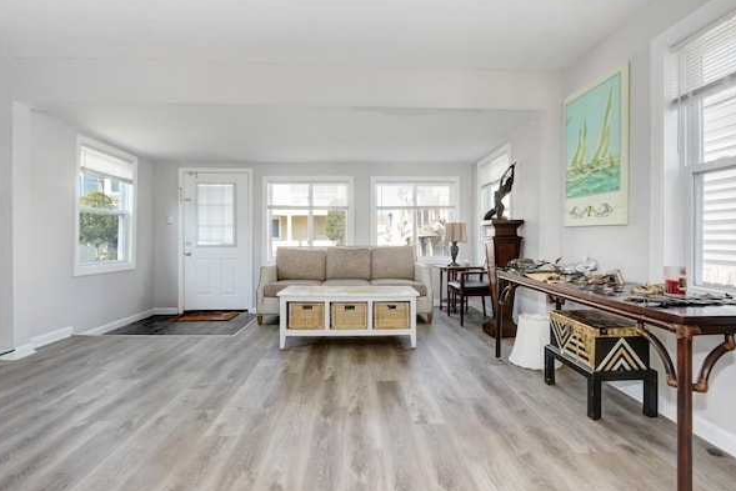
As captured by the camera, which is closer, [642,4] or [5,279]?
[642,4]

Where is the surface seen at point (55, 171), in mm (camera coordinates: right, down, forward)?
(-2959, -695, 3581)

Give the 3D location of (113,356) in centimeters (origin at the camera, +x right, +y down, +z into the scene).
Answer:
(-215, 94, 316)

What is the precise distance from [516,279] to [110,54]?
3.53 meters

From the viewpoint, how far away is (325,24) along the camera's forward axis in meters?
2.54

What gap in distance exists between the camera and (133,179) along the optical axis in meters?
4.81

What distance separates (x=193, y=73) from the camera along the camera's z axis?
10.2 feet

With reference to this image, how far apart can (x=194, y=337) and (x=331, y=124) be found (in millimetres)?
2595

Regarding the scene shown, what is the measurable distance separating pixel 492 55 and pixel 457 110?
0.51 m

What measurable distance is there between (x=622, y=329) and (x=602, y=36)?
2031mm

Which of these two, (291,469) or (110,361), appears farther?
(110,361)

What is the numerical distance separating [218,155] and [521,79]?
3.81 meters

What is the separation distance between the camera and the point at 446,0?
228cm

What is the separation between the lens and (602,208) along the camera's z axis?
264cm

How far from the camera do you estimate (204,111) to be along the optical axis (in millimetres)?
3485

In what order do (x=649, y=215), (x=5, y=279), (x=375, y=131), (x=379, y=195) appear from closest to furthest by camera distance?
(x=649, y=215) < (x=5, y=279) < (x=375, y=131) < (x=379, y=195)

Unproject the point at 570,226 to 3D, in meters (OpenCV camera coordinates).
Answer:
(1.63, -0.15, 3.04)

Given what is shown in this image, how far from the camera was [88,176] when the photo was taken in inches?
161

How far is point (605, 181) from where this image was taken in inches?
103

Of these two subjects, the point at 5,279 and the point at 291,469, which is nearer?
the point at 291,469

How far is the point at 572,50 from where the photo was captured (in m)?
2.88

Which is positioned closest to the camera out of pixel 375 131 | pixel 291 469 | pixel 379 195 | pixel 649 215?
pixel 291 469

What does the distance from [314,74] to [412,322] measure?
90.6 inches
